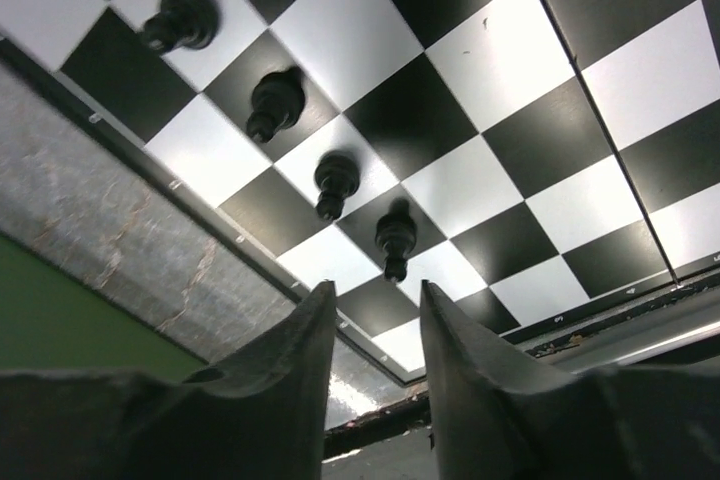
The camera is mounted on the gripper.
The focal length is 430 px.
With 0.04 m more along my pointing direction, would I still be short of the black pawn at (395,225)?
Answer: Nope.
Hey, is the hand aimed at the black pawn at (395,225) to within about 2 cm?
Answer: Yep.
